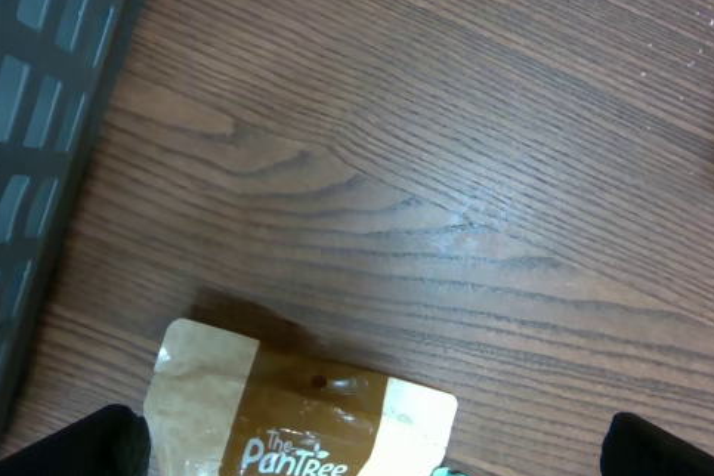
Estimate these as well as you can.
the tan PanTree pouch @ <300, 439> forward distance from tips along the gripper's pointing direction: 9.6 centimetres
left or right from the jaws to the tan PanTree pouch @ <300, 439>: left
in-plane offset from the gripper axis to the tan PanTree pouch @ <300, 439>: 3.2 centimetres left and 10.2 centimetres down
